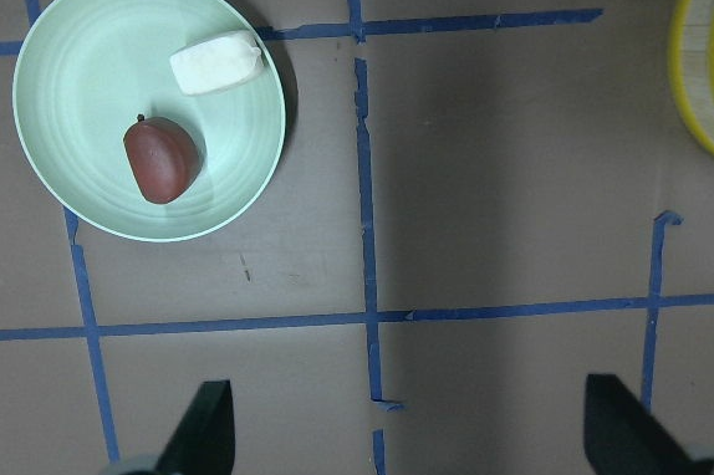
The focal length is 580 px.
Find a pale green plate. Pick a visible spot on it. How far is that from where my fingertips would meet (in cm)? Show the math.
Where the fingertips would meet: at (405, 394), depth ≈ 16.0 cm
Pale green plate: at (92, 70), depth ≈ 43.8 cm
Forward = object depth - fingertip depth = 43.8 - 16.0 = 27.8 cm
Right of the fingertips ≈ -21.5 cm
Down from the fingertips ≈ -14.7 cm
Total distance = √(forward² + right² + down²) = √(27.8² + (-21.5)² + (-14.7)²) = 38.1 cm
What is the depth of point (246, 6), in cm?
43.1
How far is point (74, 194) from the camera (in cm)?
44.6
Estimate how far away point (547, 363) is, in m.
0.51
